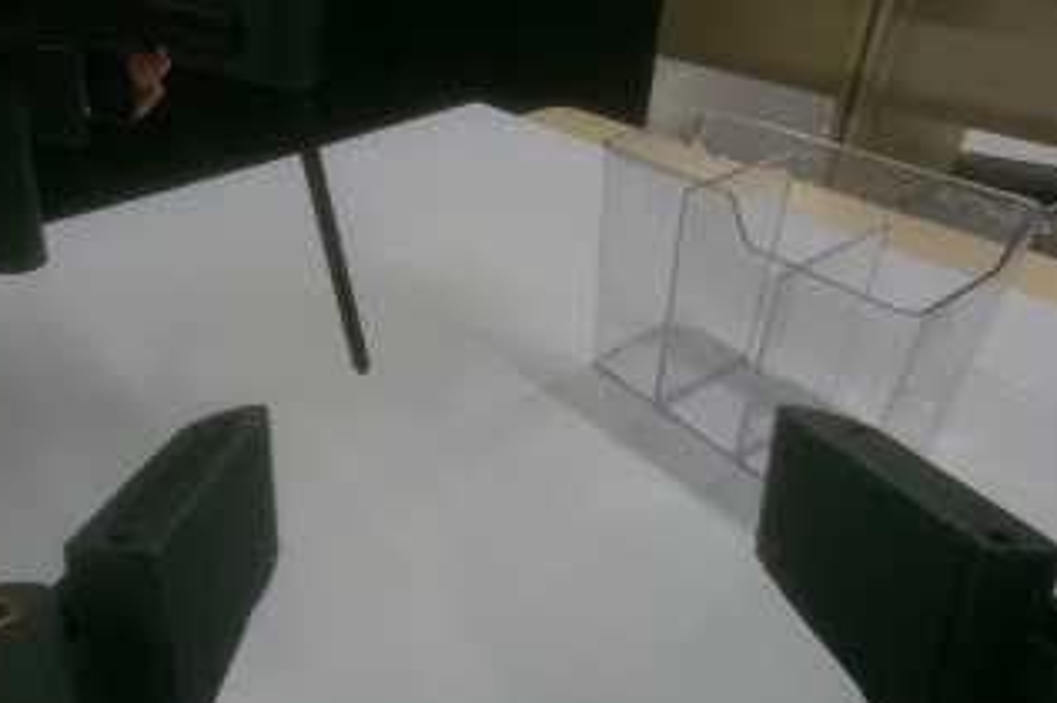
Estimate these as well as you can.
* **the organizer depth value:** 242 mm.
* **the organizer - width:** 129 mm.
